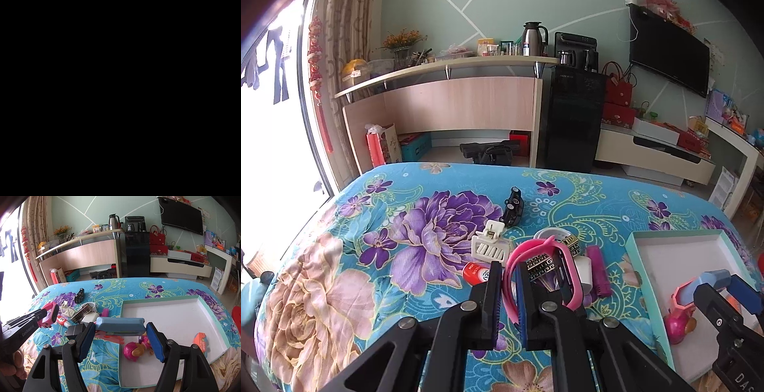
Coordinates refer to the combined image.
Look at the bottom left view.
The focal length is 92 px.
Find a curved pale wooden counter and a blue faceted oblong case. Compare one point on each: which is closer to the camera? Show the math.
Curved pale wooden counter: pixel (84, 254), depth ≈ 133.5 cm
Blue faceted oblong case: pixel (120, 324), depth ≈ 11.2 cm
Comparison: 11.2 < 133.5
Closer: blue faceted oblong case
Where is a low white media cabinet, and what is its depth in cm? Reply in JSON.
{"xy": [179, 268], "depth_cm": 116.5}
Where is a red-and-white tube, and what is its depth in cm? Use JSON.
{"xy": [63, 321], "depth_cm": 24.8}
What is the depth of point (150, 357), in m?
0.162
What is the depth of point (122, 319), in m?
0.116
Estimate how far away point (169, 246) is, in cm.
123.4
